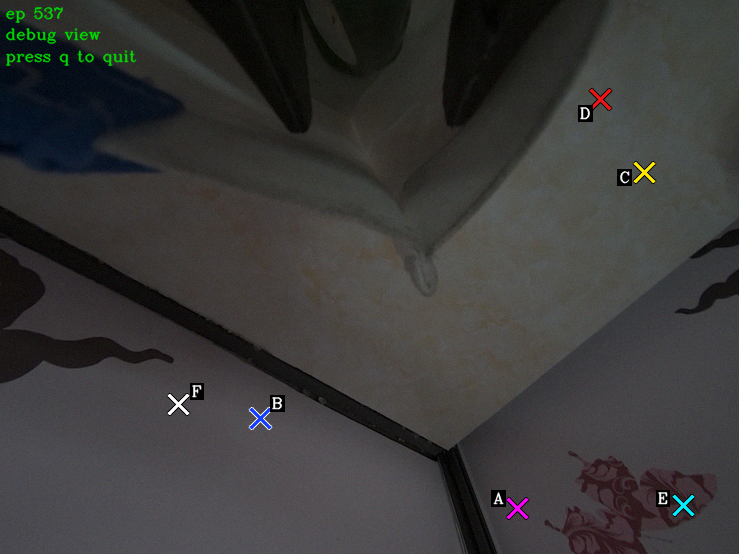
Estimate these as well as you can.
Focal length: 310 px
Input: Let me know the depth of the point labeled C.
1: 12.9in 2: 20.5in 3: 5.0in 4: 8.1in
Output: 1
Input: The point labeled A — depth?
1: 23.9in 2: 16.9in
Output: 2
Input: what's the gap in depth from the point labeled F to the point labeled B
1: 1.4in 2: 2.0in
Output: 2
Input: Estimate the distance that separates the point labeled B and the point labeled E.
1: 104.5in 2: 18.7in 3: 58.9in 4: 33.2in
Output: 2
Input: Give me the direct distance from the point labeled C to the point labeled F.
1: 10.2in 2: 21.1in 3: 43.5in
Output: 2
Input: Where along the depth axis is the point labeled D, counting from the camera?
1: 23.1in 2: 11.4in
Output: 2
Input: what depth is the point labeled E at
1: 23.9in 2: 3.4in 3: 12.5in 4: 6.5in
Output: 3
